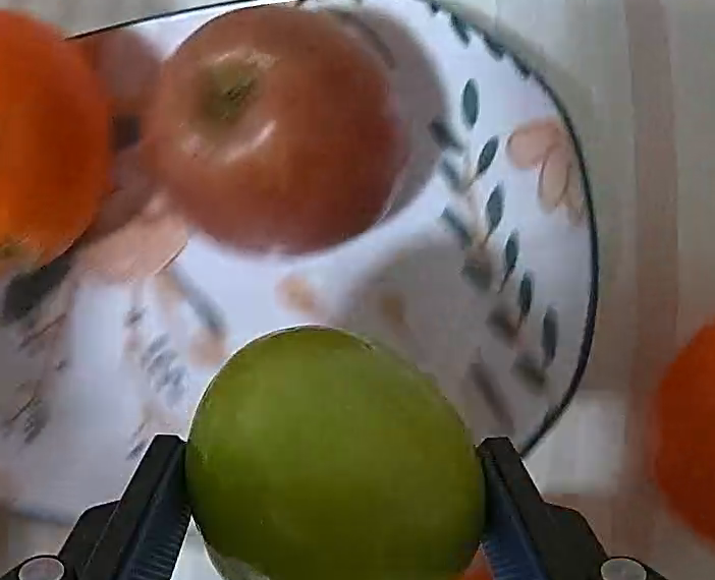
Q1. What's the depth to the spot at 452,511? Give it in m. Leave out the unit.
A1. 0.094

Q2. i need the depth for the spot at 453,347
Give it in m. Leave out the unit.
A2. 0.168

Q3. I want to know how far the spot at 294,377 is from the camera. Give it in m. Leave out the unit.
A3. 0.100

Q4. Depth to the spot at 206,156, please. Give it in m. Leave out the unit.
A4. 0.132

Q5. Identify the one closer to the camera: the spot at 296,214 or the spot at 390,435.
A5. spot at 390,435

